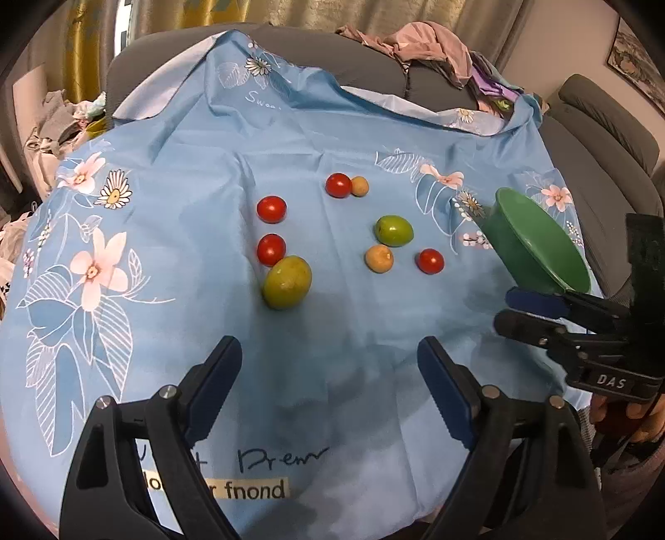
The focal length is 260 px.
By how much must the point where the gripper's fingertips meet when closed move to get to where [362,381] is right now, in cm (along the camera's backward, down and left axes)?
(-1.8, 3.4, -1.8)

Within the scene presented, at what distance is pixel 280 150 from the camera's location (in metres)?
0.293

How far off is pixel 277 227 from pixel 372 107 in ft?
1.572

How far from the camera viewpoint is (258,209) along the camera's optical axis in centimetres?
24.1

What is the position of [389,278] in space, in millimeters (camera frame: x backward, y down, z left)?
(-246, 7, -55)

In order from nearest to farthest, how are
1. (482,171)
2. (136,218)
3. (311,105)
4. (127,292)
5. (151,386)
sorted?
(151,386), (127,292), (136,218), (311,105), (482,171)

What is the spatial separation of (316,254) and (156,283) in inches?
5.97

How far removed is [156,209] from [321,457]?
27.3 centimetres

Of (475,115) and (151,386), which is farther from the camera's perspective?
(475,115)

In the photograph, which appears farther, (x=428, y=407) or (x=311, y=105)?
(x=311, y=105)

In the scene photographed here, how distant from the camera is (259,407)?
5.73 inches

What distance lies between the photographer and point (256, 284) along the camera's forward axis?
0.595 ft

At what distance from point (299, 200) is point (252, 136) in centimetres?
14.2

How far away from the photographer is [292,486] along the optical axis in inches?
4.32

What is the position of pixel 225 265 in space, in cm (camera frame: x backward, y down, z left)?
(-18.9, -0.5, 8.5)

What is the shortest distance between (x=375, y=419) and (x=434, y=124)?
0.703m

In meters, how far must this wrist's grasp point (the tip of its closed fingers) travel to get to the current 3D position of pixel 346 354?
0.065

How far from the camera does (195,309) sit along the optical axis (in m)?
0.177

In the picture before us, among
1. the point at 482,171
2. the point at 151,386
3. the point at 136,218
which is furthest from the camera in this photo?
the point at 482,171

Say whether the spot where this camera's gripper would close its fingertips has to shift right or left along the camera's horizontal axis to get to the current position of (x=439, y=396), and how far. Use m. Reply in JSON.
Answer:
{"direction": "right", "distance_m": 0.041}

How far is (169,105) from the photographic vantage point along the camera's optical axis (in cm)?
36.0

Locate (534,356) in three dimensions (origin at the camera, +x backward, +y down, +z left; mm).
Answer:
(-206, 94, -225)

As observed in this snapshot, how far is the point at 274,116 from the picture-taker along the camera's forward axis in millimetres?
393

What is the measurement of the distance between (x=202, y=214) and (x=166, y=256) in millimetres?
55

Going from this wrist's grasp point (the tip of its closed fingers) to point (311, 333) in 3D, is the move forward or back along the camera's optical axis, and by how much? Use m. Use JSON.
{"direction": "forward", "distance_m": 0.062}

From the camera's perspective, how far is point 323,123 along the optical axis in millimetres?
435

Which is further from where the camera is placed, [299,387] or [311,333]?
[311,333]
